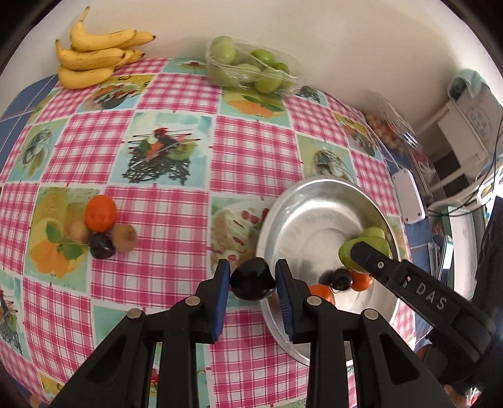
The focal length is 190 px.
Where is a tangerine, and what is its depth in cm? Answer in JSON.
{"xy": [101, 213], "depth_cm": 13.8}
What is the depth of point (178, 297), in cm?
16.0
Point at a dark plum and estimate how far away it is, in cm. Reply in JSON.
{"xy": [252, 278], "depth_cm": 11.5}
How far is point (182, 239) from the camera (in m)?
0.18
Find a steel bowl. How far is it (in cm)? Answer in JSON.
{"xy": [314, 191], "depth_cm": 22.8}
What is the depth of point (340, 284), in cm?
19.4
